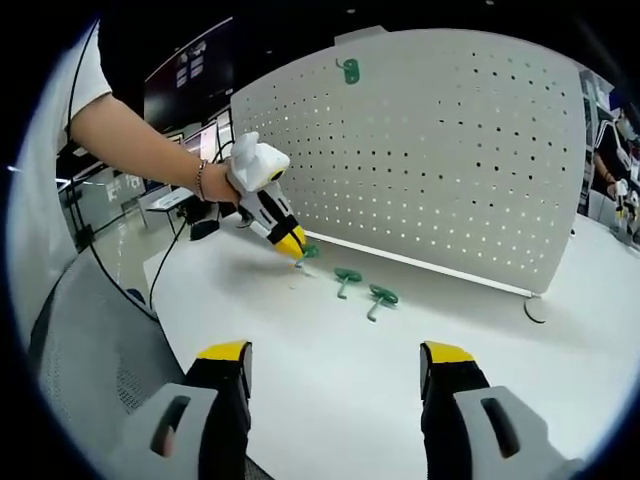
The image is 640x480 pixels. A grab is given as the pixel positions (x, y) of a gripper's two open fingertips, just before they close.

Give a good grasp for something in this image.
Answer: [[383, 282], [384, 318]]

